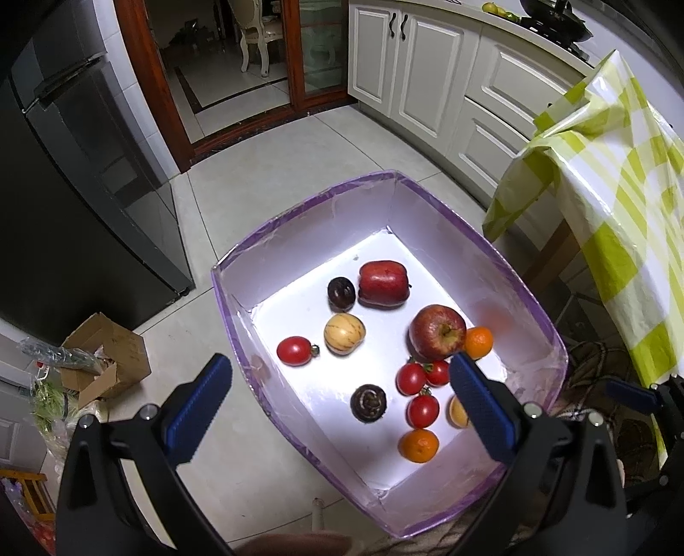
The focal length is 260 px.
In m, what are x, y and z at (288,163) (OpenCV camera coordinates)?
(-0.263, -0.577, 1.169)

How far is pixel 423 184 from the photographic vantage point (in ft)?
3.607

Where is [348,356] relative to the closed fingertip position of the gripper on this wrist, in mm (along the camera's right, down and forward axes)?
(7, 59, 193)

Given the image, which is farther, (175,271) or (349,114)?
(349,114)

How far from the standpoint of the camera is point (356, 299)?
0.358 meters

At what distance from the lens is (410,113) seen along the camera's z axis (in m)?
1.054

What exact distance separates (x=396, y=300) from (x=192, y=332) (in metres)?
0.783

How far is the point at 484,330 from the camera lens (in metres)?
0.301

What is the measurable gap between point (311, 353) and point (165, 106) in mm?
1398

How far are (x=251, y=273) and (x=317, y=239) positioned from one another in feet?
0.312

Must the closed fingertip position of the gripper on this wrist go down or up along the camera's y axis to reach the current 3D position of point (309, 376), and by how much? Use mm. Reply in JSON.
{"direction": "down", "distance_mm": 82}

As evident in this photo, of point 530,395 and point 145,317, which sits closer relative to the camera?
point 530,395

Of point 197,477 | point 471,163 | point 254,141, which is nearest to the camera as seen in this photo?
point 197,477

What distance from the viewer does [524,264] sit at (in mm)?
914

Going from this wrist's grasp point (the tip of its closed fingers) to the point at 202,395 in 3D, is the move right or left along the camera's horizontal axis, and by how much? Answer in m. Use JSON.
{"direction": "left", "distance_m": 0.050}

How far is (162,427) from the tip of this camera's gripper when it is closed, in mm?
92

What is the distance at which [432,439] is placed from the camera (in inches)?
9.93

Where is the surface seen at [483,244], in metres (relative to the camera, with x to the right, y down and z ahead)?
(0.157, -0.042, 0.262)

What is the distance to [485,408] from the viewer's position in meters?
0.074

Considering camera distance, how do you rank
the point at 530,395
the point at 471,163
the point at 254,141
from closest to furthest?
the point at 530,395 → the point at 471,163 → the point at 254,141

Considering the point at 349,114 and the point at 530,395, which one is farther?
the point at 349,114

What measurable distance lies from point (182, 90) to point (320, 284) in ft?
9.934

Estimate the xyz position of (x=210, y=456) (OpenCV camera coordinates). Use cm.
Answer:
(-42.5, 55.8, 63.1)

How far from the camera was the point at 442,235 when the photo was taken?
0.314m

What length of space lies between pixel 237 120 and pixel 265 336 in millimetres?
1646

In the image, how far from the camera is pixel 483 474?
0.591 ft

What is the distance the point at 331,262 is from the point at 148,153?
3.965 ft
